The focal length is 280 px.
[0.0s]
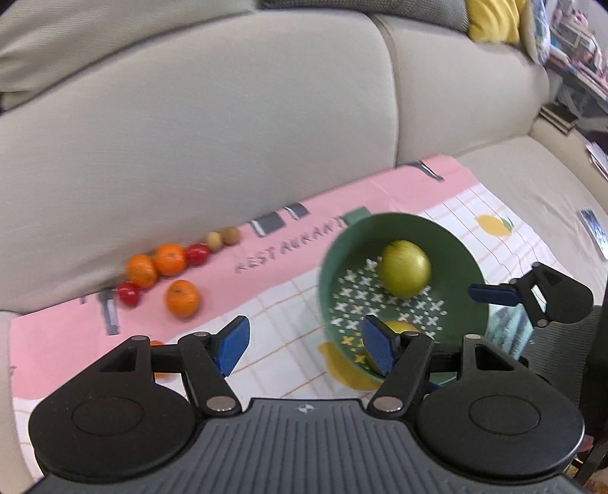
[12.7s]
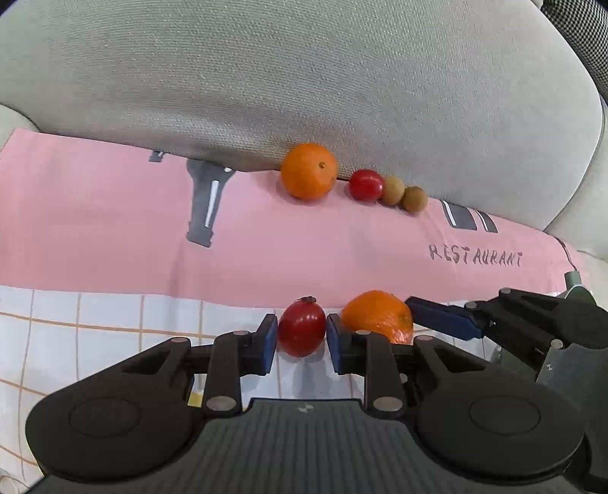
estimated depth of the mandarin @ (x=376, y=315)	14.4 centimeters
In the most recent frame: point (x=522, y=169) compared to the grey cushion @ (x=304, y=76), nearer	the grey cushion @ (x=304, y=76)
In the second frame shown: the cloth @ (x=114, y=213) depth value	15.8 centimeters
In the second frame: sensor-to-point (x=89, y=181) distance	16.2 centimeters
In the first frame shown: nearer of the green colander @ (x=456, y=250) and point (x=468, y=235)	the green colander @ (x=456, y=250)
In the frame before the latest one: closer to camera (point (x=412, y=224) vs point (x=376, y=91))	point (x=412, y=224)
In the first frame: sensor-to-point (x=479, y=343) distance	8.2 centimeters
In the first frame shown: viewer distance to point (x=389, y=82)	41.9 centimeters
